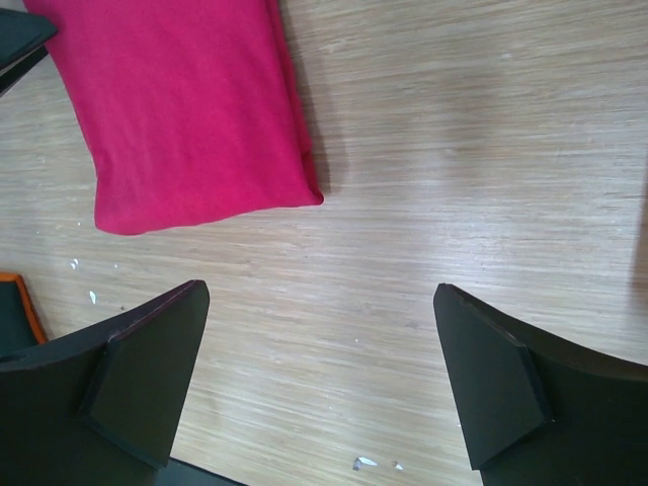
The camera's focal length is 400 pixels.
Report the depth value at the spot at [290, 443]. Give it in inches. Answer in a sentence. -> The camera is separated from the spot at [290, 443] by 15.6 in.
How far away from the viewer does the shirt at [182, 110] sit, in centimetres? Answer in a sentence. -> From the lens, the shirt at [182, 110] is about 28.4 cm away.
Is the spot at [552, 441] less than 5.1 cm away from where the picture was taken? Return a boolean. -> false
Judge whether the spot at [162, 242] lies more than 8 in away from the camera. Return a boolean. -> true
